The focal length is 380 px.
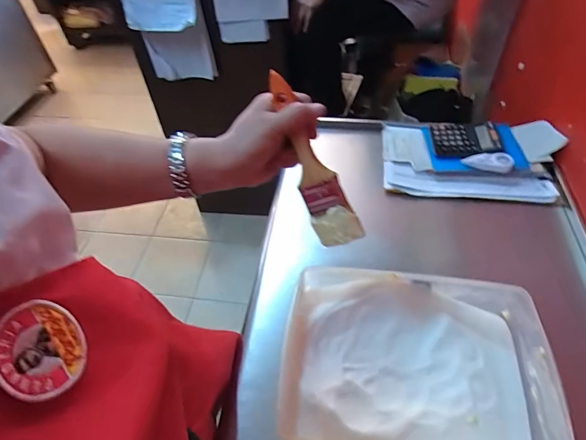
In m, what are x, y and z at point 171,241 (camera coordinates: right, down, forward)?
(-0.577, 0.100, 1.809)

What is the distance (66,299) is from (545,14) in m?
1.29

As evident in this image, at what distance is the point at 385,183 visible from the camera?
2.612 ft

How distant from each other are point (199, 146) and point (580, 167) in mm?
733

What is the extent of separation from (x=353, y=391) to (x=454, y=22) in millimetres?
1548

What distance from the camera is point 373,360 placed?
55.1 cm

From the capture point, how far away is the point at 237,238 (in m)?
1.77

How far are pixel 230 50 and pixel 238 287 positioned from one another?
906mm

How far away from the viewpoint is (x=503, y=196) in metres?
0.77

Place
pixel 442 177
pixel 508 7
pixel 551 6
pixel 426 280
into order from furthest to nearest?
pixel 508 7
pixel 551 6
pixel 442 177
pixel 426 280

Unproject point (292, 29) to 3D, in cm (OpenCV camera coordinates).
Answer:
(-0.2, -60.3, 120.4)

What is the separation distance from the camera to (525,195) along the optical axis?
76.4 centimetres

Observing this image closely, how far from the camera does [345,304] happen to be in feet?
1.91

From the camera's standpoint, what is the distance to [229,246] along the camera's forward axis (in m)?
1.76

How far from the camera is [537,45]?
108.6 centimetres

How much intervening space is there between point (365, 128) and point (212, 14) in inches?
25.38

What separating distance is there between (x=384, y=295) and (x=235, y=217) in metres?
1.32

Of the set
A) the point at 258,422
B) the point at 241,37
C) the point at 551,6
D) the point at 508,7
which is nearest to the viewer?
the point at 258,422

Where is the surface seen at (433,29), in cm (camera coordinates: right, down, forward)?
(58.7, -79.3, 158.8)

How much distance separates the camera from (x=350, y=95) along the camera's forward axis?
1706mm

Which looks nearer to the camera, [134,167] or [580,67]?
[134,167]

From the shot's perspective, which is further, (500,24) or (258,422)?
(500,24)

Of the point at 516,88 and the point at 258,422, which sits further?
the point at 516,88
